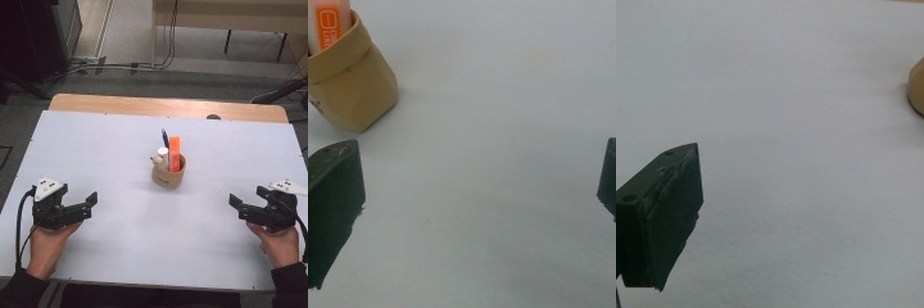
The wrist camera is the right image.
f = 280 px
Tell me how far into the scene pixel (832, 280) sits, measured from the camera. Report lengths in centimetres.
Maybe 15.0 centimetres.

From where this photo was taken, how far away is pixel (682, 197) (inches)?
3.2 inches.

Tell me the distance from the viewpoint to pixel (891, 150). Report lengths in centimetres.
21.7 centimetres.

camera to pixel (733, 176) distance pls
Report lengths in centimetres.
That's 18.4 centimetres.

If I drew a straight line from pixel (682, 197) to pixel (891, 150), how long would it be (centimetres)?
That's roughly 18.3 centimetres.

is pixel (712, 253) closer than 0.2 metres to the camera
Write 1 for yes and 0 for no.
1

